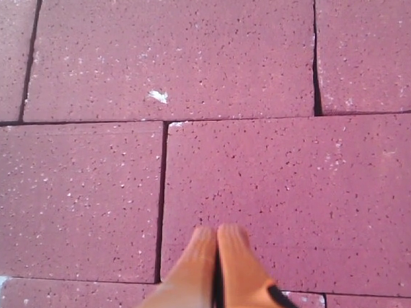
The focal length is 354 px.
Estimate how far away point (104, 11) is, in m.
0.306
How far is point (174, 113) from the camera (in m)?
0.275
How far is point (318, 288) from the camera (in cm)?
23.0
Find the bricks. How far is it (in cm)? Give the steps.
Position in the image: (308, 194)
Opposite edges: (306, 118), (306, 290)
Span in the image = 290 − 118 = 172 px
Real span ≈ 11.6 cm
Depth = focal length × real span ÷ span in the image = 354 × 11.6 ÷ 172 = 23.9 cm
